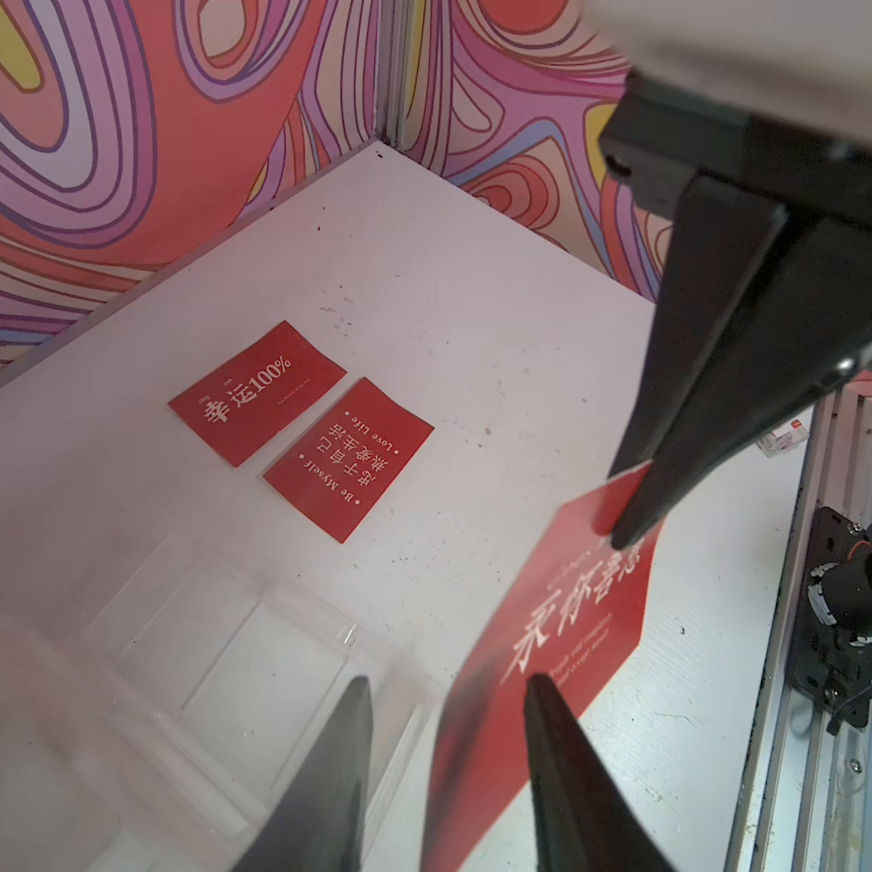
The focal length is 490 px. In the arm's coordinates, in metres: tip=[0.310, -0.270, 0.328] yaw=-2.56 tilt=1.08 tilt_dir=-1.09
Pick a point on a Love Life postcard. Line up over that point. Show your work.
Love Life postcard: at (347, 459)
Spot straight below the gripper: (447, 707)
Error right in the picture ≈ -0.044 m
Error up in the picture ≈ 0.232 m
Picture right, in the arm's axes = (cos(yaw), sin(yaw)) = (cos(-2.56), sin(-2.56)) = (-0.836, -0.549)
Picture up, in the arm's axes = (-sin(yaw), cos(yaw)) = (0.549, -0.836)
Move = error right × picture right + error up × picture up = -0.044 × (-0.836, -0.549) + 0.232 × (0.549, -0.836) = (0.164, -0.170) m
Target = tip + move = (0.310, -0.270) + (0.164, -0.170) = (0.474, -0.440) m
Distance to move = √(0.164² + (-0.170)²) = 0.236 m
Already lined up (within 0.02 m)? 0.236 ≥ 0.02, so no
